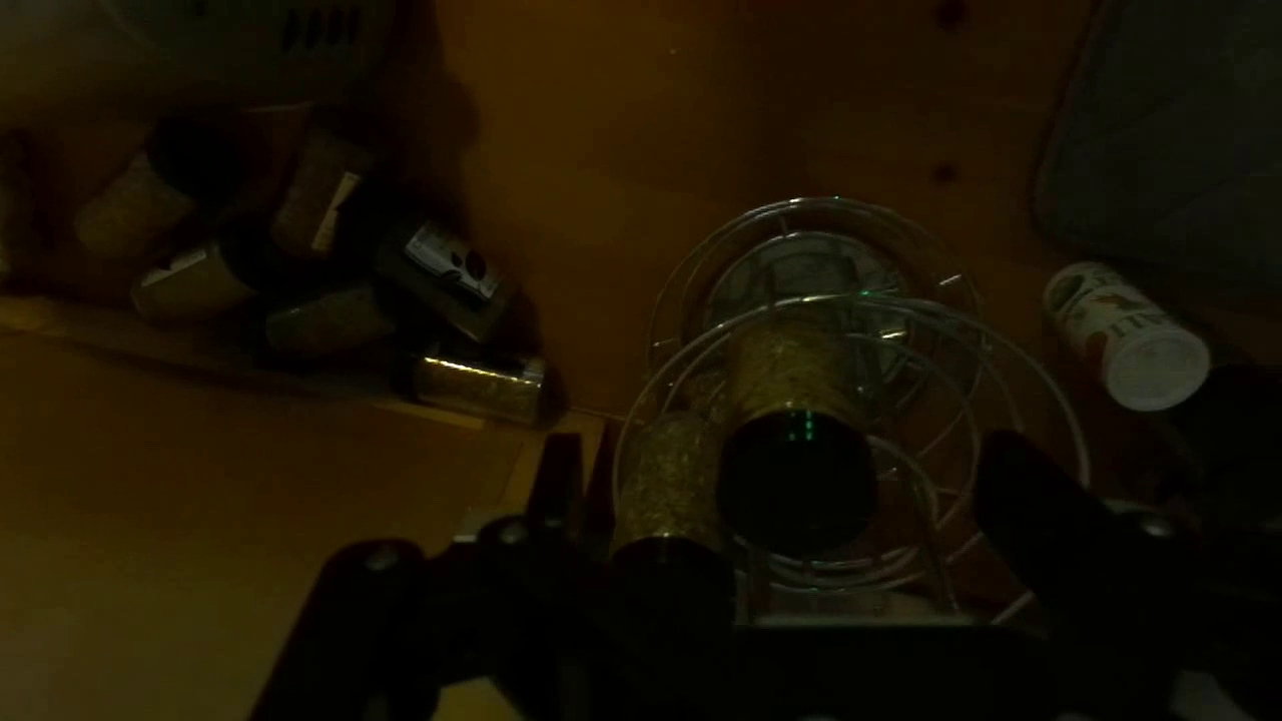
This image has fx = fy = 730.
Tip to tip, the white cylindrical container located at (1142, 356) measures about 9.4 cm.
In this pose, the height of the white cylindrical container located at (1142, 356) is 9.3 cm.
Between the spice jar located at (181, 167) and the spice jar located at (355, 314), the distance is 11.7 cm.
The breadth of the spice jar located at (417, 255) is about 4.1 cm.
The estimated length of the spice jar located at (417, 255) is 7.5 cm.
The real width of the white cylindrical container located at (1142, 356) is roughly 4.3 cm.
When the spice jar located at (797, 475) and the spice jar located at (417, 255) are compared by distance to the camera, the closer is the spice jar located at (797, 475).
